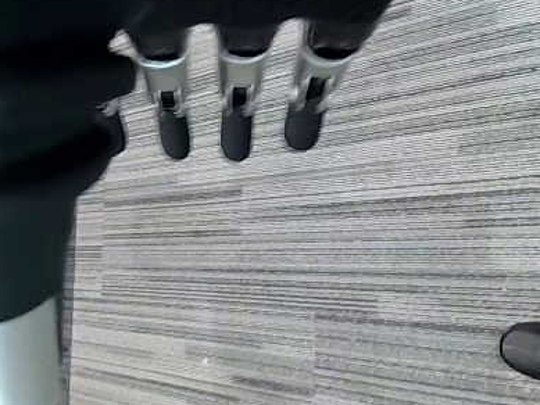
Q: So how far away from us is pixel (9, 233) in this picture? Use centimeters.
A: 6.4 cm
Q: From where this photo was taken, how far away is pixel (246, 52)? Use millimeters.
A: 134 mm
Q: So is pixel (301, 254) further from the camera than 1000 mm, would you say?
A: no
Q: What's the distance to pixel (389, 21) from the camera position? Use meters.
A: 0.678 m
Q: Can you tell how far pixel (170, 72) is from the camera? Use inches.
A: 5.8 in
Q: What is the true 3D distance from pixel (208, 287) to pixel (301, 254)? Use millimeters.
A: 184 mm
